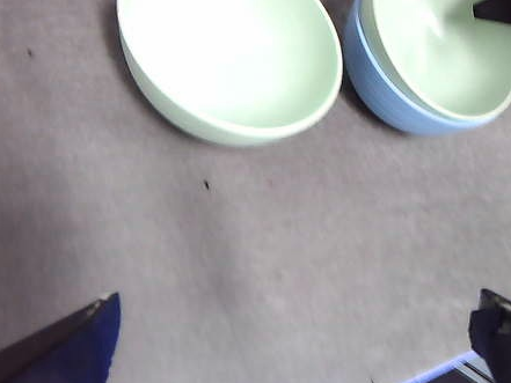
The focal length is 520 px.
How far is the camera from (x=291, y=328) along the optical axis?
0.31 m

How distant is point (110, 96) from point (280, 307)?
0.538ft

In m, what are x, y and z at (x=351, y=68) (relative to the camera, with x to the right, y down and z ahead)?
(0.070, -0.090, 0.382)

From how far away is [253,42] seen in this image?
0.37 metres

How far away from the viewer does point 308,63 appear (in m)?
0.35

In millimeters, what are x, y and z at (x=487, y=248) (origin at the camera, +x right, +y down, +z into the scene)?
(180, 44, 397)

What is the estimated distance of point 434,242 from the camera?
0.38m

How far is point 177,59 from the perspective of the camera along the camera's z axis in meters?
0.35

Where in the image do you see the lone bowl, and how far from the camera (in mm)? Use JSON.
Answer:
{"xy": [228, 35], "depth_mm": 368}

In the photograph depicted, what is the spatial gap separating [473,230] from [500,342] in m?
0.32

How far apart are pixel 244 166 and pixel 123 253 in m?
0.10

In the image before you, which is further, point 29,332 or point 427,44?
point 427,44

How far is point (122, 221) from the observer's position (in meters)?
0.30

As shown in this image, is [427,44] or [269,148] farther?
[427,44]

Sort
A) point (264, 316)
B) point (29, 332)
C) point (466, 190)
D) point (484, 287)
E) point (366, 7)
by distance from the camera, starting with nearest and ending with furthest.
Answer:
point (29, 332) → point (264, 316) → point (366, 7) → point (484, 287) → point (466, 190)

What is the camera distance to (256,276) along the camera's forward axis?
31.8 cm

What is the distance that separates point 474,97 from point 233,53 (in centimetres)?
18.6

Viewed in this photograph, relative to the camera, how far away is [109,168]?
312mm
